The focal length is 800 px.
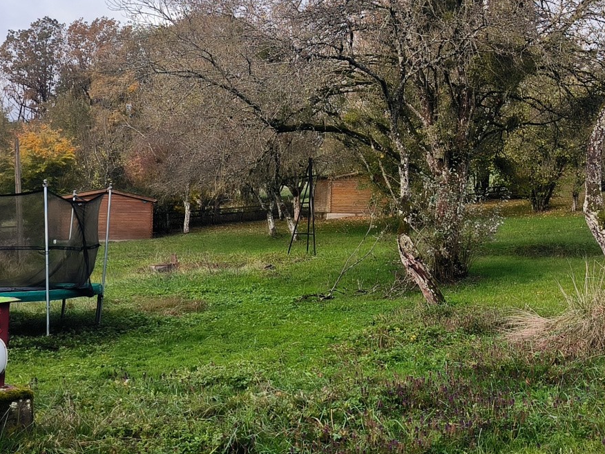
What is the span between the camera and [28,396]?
18.4 ft

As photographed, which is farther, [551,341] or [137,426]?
[551,341]

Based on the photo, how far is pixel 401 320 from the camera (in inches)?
418

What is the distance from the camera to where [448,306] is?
36.6ft

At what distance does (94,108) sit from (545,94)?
92.6 ft

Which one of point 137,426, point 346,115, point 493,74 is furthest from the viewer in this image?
point 346,115

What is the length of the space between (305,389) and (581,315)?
3071mm

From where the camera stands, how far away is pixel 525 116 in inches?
760

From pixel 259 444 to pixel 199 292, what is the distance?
10465 mm

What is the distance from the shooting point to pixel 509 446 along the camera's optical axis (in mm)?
5352

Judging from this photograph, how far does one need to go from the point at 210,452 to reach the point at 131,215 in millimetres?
32912

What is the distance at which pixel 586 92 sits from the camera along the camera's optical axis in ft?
55.6

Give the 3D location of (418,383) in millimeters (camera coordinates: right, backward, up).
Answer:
(1000, -6773, -1322)

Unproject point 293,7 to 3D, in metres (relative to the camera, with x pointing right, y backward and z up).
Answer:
(-0.14, -15.30, 4.22)

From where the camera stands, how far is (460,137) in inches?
635

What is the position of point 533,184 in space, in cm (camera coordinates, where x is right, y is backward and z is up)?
(868, -2894, 160)

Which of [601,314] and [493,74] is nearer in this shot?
[601,314]

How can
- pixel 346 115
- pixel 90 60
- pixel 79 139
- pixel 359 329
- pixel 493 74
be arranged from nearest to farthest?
pixel 359 329, pixel 493 74, pixel 346 115, pixel 79 139, pixel 90 60

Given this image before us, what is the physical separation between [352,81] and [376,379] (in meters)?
9.77

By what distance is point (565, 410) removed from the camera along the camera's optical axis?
19.6 feet

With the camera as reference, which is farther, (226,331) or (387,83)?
(387,83)

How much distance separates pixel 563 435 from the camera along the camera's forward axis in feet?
17.6

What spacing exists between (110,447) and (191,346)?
4356mm
